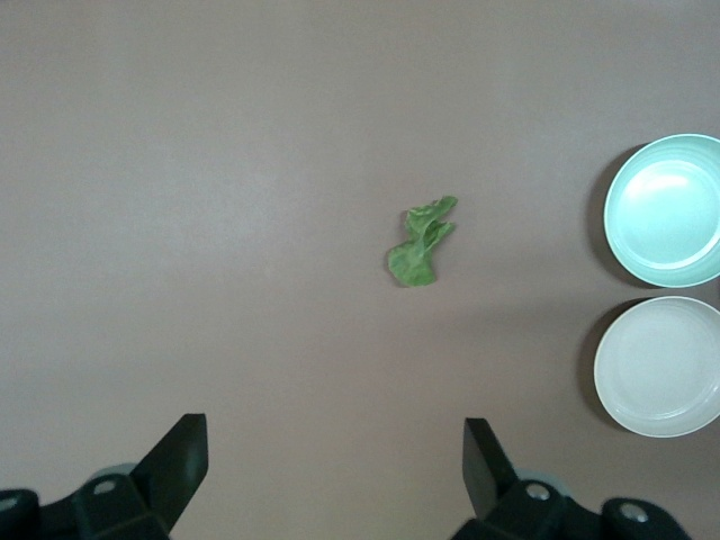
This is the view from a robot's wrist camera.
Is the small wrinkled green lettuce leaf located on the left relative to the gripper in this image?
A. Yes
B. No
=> B.
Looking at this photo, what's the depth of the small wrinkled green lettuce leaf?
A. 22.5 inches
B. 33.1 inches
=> A.
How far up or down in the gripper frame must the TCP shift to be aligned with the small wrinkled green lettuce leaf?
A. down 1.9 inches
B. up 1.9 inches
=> B.
